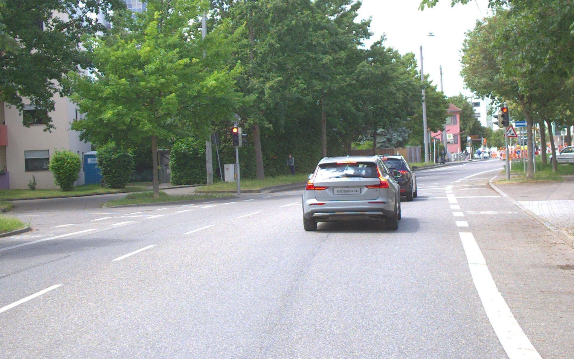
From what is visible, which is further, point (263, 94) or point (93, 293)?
point (263, 94)

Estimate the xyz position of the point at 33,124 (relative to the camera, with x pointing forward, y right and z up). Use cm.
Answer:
(6050, -1486, 299)

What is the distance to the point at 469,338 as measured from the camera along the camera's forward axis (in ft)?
28.2

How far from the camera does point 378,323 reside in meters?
9.39

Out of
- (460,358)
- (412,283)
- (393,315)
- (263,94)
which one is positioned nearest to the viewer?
(460,358)

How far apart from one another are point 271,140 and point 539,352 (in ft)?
198

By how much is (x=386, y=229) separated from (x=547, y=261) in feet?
19.7

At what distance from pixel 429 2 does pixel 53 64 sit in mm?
30834

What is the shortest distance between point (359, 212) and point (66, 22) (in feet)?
120

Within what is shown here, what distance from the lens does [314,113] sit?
239ft

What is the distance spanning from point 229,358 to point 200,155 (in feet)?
182

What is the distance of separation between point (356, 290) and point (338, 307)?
1266 millimetres

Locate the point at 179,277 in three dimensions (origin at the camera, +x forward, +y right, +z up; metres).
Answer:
(12.88, -1.32, -1.27)

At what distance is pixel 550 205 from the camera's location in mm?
27394

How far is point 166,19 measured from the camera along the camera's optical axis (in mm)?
44408

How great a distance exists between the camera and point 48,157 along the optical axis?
6078cm

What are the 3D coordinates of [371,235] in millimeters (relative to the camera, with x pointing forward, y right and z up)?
(18970, 1603, -1096)

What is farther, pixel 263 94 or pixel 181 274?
pixel 263 94

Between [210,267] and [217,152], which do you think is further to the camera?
[217,152]

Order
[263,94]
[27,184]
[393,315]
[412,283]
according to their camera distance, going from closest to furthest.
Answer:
[393,315] → [412,283] → [263,94] → [27,184]

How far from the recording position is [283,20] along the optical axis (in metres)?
53.1

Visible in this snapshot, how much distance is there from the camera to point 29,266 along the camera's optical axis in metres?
15.6

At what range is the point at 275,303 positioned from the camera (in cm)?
1057
